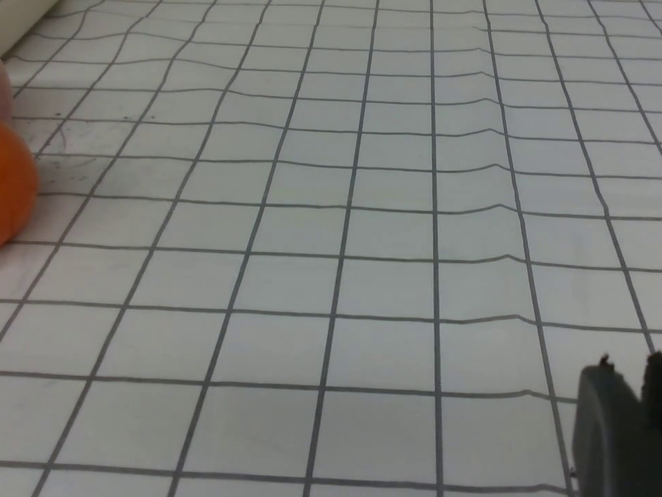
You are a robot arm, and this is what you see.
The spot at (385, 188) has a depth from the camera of 36 cm.
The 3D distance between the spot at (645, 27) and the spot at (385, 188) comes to 31 cm.
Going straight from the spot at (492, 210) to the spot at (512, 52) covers 20 cm.
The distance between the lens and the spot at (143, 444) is 25 cm.
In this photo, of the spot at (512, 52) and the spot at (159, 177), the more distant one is the spot at (512, 52).
